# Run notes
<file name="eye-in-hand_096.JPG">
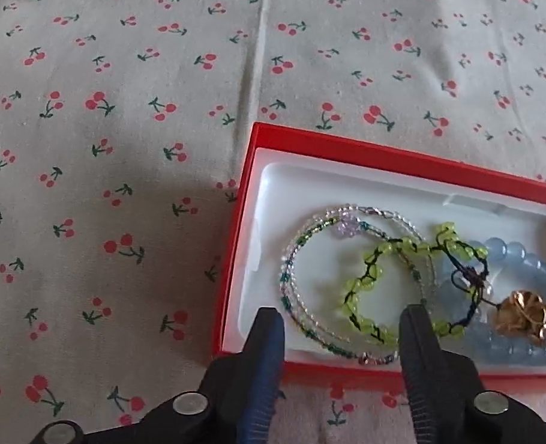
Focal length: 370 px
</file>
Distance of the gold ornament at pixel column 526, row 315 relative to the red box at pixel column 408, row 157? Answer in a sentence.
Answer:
I get 8.4cm.
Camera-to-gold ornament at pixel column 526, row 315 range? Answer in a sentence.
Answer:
The camera is 15.8cm from the gold ornament at pixel column 526, row 315.
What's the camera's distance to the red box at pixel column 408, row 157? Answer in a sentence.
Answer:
I'd estimate 17.7cm.
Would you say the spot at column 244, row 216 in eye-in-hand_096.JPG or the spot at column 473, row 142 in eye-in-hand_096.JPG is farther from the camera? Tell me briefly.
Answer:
Probably the spot at column 473, row 142 in eye-in-hand_096.JPG.
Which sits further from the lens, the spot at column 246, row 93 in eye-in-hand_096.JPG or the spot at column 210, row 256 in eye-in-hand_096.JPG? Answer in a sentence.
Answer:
I think the spot at column 246, row 93 in eye-in-hand_096.JPG.
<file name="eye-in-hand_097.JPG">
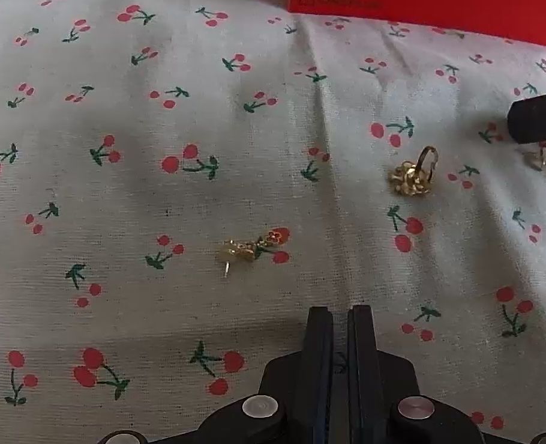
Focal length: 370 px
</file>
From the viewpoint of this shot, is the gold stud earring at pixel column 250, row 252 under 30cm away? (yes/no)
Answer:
yes
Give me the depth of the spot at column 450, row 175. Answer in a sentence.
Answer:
I'd estimate 15.4cm.
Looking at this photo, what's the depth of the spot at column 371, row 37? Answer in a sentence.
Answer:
It's roughly 19.2cm from the lens.
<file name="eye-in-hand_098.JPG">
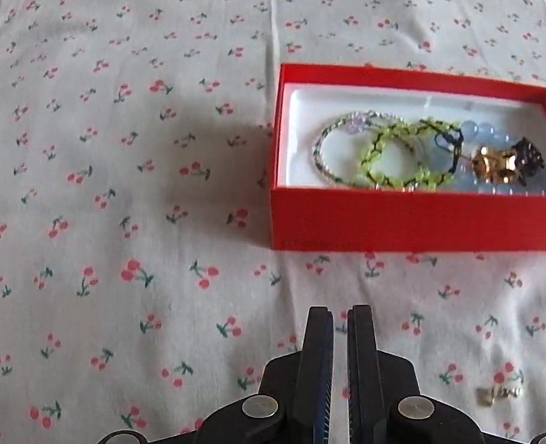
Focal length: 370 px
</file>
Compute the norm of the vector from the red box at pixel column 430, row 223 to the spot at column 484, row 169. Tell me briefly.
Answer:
About 4.4cm.
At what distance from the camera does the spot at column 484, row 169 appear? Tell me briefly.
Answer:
Looks like 21.8cm.
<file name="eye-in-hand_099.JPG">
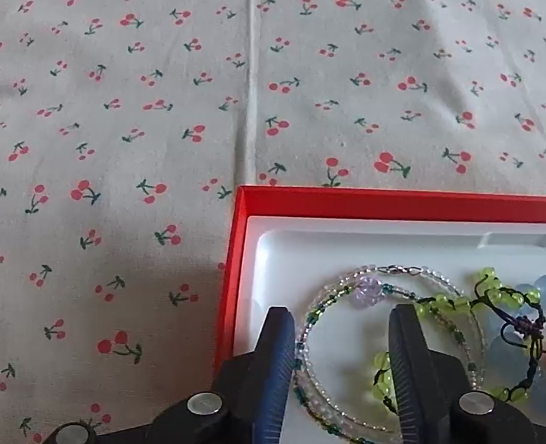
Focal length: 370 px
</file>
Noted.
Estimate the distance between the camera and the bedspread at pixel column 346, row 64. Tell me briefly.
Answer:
About 26.8cm.
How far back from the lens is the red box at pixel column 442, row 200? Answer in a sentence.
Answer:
It's roughly 14.8cm from the lens.
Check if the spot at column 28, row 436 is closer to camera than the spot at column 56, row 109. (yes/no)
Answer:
yes
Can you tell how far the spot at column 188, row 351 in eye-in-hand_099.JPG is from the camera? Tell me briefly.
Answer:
Somewhere near 17.1cm.
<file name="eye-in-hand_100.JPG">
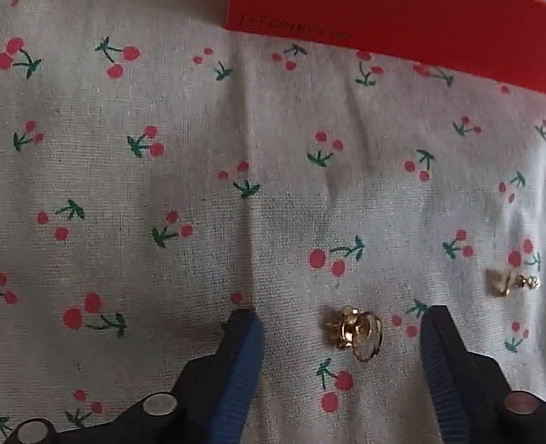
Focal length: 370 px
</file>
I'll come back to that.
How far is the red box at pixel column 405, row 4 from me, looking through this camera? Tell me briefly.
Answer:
Roughly 12.6cm from the viewpoint.
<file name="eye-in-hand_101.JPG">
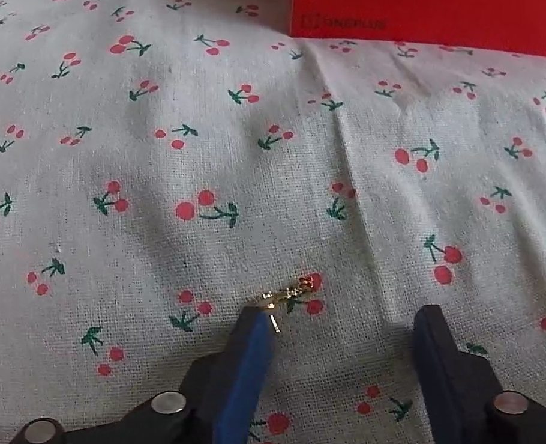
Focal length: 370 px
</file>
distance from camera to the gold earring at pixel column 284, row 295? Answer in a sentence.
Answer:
It's 12.5cm away.
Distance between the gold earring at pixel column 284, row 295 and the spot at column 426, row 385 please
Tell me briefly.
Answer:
4.8cm or so.
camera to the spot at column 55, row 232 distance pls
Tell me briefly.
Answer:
Maybe 13.2cm.
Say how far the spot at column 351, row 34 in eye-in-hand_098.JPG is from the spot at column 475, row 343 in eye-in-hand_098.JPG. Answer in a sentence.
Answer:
They're about 26.6cm apart.
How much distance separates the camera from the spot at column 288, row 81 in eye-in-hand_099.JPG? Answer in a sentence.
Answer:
The camera is 26.5cm from the spot at column 288, row 81 in eye-in-hand_099.JPG.
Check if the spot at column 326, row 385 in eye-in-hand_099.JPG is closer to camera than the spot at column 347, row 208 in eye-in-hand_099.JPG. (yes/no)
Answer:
yes
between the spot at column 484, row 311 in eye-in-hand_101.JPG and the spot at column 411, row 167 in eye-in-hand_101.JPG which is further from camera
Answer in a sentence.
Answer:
The spot at column 411, row 167 in eye-in-hand_101.JPG, it's more distant.
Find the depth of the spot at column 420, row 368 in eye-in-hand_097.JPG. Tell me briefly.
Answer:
Somewhere near 11.6cm.
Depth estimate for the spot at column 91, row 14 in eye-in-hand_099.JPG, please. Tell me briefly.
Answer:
Roughly 29.2cm from the viewpoint.
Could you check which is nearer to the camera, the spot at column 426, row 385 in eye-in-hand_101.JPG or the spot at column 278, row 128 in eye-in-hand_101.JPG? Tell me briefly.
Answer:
The spot at column 426, row 385 in eye-in-hand_101.JPG.
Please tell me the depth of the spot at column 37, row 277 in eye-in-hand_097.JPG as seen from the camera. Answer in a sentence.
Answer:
It's roughly 13.2cm from the lens.
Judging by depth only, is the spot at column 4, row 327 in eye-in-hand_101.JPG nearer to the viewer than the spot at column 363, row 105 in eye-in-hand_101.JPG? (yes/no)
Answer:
yes
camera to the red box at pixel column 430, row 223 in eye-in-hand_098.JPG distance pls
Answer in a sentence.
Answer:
The depth is 21.7cm.
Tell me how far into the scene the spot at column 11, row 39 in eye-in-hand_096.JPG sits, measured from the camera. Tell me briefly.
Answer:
Somewhere near 24.2cm.
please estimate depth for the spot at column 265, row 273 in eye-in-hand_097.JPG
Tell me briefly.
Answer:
Roughly 13.4cm.
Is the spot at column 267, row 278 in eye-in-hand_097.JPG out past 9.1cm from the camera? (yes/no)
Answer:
yes
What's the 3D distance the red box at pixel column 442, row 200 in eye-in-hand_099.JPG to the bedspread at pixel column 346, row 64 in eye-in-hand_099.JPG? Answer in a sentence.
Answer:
That's roughly 15.3cm.
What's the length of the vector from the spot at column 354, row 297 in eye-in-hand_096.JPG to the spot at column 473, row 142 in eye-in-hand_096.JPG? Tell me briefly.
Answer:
Best guess: 13.9cm.
